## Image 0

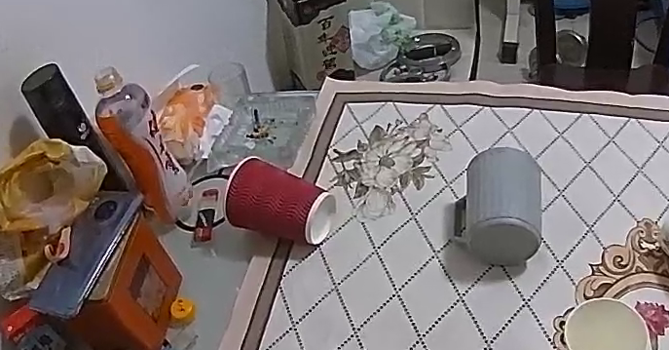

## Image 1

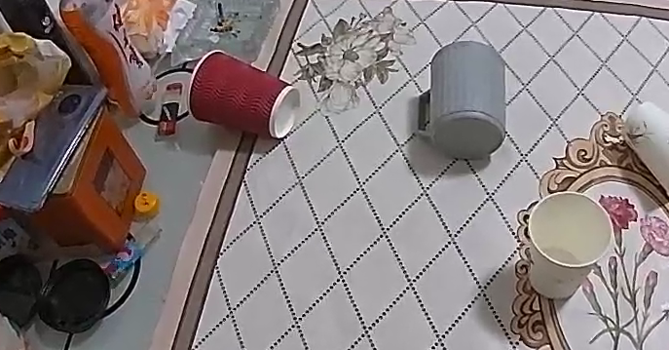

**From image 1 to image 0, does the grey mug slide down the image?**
Yes.

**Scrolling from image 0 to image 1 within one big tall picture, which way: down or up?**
Down.

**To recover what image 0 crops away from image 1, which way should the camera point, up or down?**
Down.

